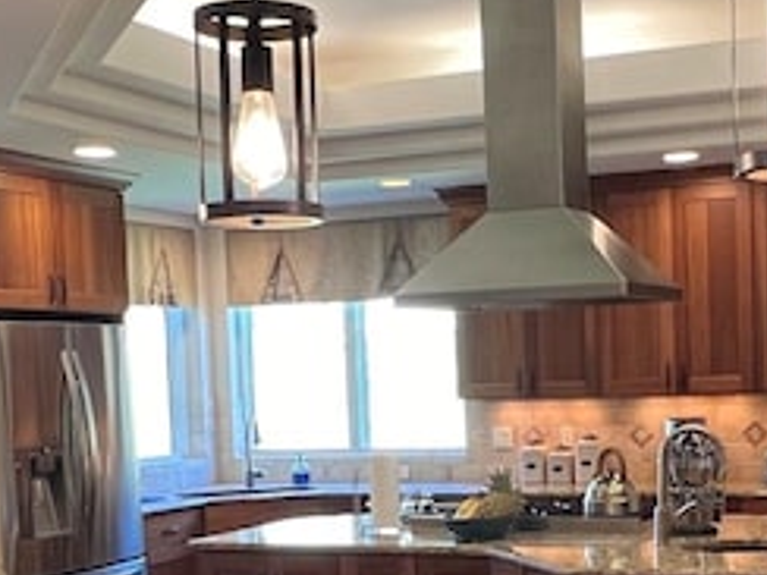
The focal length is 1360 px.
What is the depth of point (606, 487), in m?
5.664
